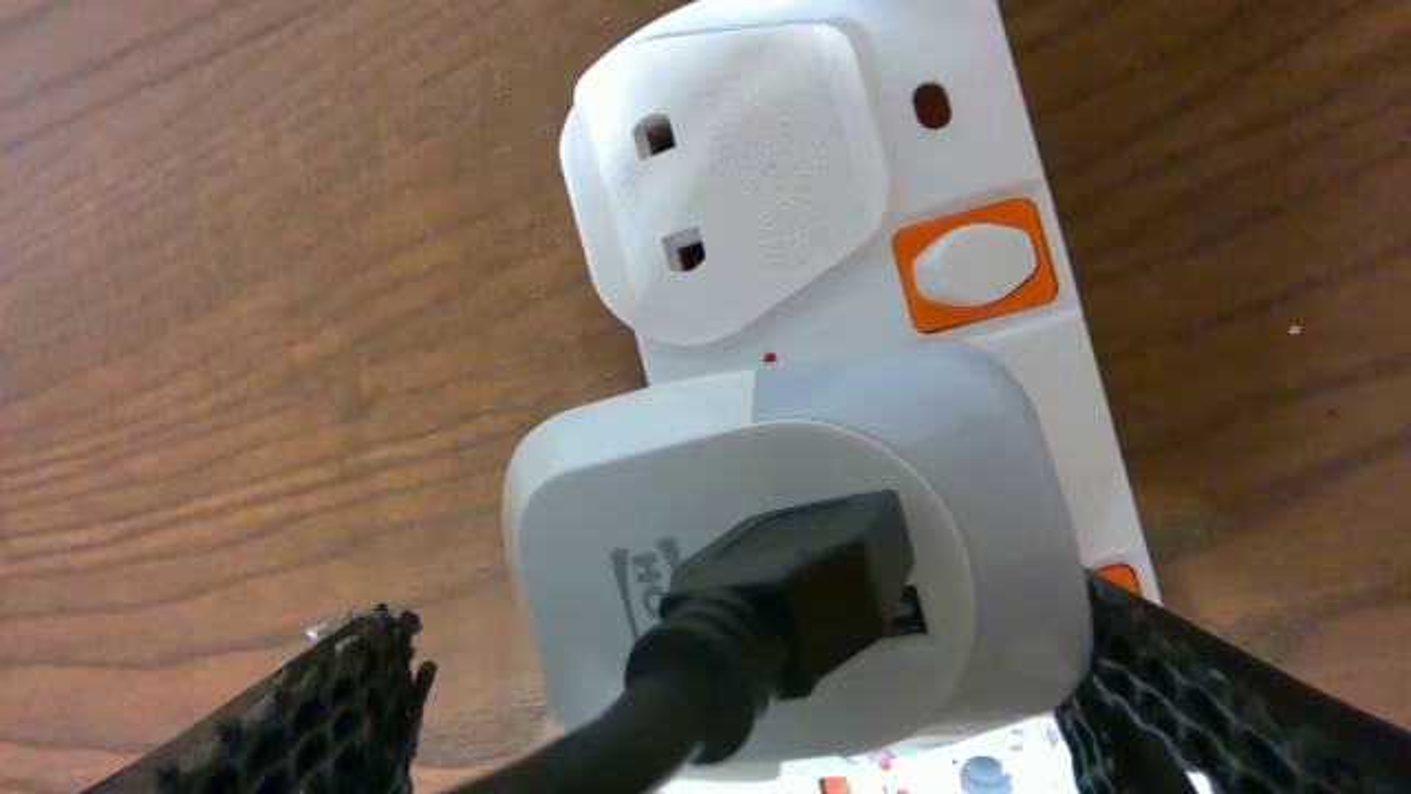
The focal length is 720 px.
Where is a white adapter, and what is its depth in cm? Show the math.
Location: (801, 153)
Endpoints: (650, 374), (1065, 262)
Size in the image = √((1065 − 650)² + (374 − 262)²) = 430 px
True size ≈ 6.3 cm
Distance = focal length × true size / size in the image = 720 × 6.3 / 430 = 10.5 cm
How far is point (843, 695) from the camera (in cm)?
7.5
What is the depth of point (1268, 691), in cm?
6.0
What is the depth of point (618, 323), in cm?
14.4
